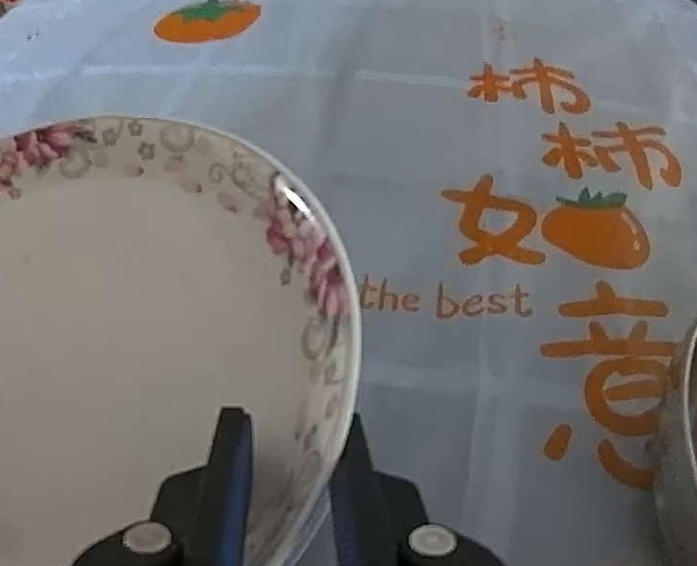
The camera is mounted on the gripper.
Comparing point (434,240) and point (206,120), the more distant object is point (206,120).
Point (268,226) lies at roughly 6in from the camera.
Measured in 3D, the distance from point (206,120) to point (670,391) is 11in.
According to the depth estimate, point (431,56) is 15in from the camera.
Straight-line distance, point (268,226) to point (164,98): 9in.
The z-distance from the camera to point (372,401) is 8in.
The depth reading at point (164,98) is 14in.
